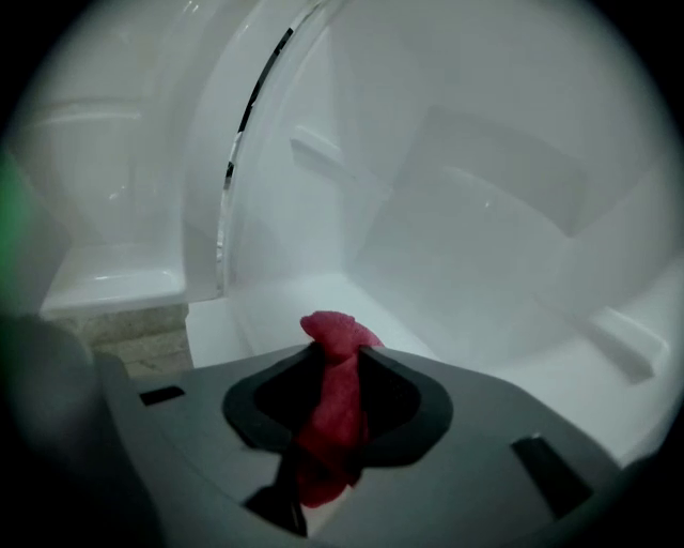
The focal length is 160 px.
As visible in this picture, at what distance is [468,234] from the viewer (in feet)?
0.45

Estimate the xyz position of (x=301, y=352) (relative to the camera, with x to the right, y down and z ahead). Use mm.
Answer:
(-24, 49, 87)

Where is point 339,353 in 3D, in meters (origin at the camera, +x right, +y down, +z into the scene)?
(-0.002, 0.053, 0.095)

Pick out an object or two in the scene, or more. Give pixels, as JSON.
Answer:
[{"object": "white cabinet floor", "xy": [290, 305]}, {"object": "bunched cloth", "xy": [333, 397]}]

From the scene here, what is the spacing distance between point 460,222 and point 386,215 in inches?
3.40

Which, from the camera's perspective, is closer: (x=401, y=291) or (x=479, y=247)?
(x=479, y=247)

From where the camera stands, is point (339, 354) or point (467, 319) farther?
point (467, 319)

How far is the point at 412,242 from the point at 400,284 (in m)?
0.05

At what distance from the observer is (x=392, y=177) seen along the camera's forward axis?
176mm

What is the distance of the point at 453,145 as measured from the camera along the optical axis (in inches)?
5.09

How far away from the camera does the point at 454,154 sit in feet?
0.43

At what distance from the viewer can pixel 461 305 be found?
14.6cm

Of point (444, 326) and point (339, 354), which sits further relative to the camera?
point (444, 326)

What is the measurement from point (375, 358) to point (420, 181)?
18.5 centimetres

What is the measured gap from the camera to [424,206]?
0.16 metres

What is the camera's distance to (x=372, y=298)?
21.7cm

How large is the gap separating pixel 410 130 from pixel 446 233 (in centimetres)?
13.1

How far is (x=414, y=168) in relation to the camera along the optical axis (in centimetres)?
16.3
